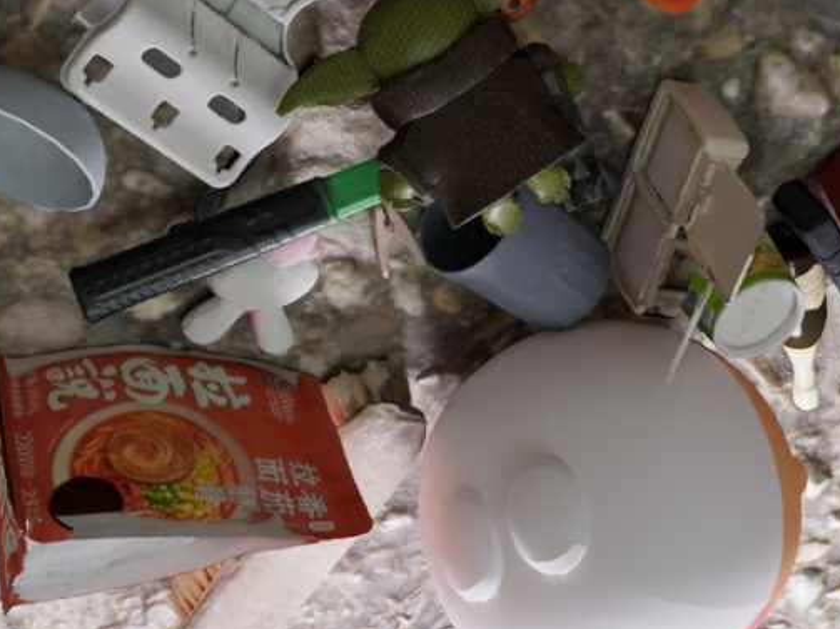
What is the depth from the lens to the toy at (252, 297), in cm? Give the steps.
Edges: (182, 330), (320, 269)
True size across the view ≈ 9.7 cm
Size in pixels = √((320 - 182)² + (330 - 269)²) = 151 px
Focal length ≈ 1530 px
Depth = focal length · true size / size in pixels = 1530 · 9.7 / 151 = 98.3 cm
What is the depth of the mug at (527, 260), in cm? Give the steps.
Edges: (427, 206), (597, 304)
True size across the view ≈ 13.1 cm
Size in pixels = √((597 - 427)² + (304 - 206)²) = 196 px
Depth = focal length · true size / size in pixels = 1530 · 13.1 / 196 = 102.3 cm
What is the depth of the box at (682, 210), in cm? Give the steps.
Edges: (715, 95), (636, 314)
True size across the view ≈ 15.1 cm
Size in pixels = √((715 - 636)² + (314 - 95)²) = 233 px
Depth = focal length · true size / size in pixels = 1530 · 15.1 / 233 = 99.2 cm
